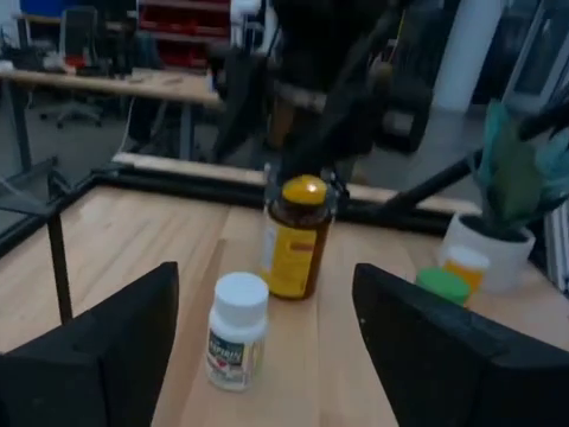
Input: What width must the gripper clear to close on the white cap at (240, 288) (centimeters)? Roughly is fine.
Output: 4 cm
